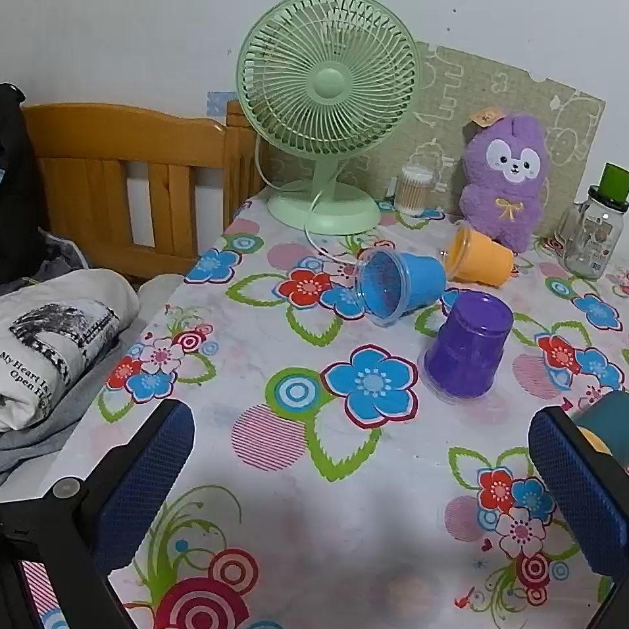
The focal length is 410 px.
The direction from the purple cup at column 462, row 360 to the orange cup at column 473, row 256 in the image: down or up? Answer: up
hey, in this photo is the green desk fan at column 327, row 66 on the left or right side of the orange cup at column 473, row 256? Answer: left
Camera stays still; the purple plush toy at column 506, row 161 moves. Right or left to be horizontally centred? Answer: left
